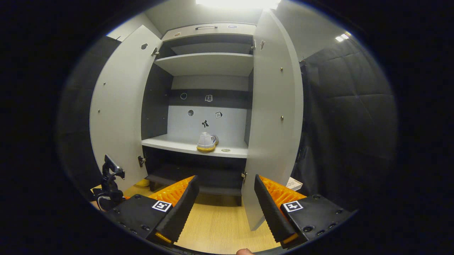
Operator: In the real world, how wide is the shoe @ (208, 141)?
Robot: approximately 65 mm
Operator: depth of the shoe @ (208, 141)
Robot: approximately 384 mm
